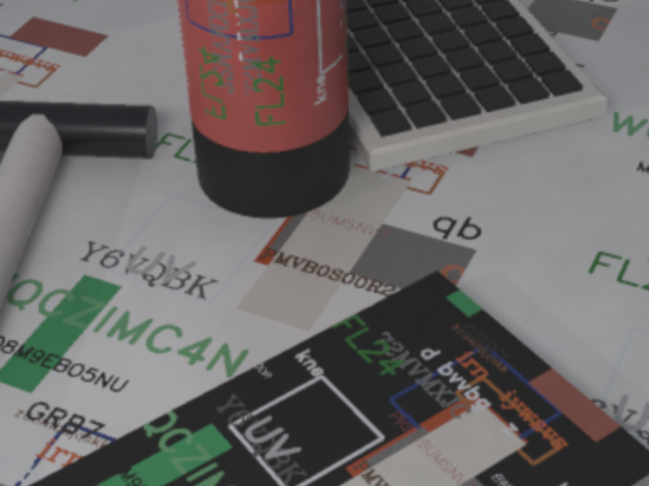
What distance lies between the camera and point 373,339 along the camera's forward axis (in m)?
0.566

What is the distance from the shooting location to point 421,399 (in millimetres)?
540

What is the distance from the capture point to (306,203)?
647 millimetres

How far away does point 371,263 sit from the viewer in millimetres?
621

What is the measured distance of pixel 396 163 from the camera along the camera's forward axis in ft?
2.203

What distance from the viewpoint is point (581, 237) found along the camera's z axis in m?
0.631

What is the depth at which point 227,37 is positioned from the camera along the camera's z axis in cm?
58.3

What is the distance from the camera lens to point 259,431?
1.739 ft
